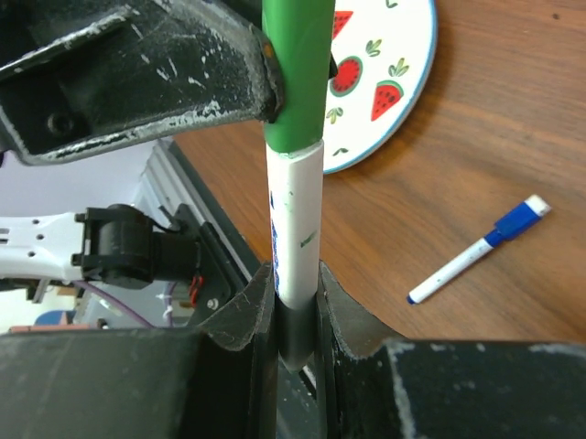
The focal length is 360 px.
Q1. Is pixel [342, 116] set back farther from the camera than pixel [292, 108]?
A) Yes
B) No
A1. A) Yes

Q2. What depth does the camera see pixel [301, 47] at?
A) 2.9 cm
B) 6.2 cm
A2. B) 6.2 cm

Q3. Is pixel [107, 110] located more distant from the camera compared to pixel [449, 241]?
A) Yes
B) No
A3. B) No

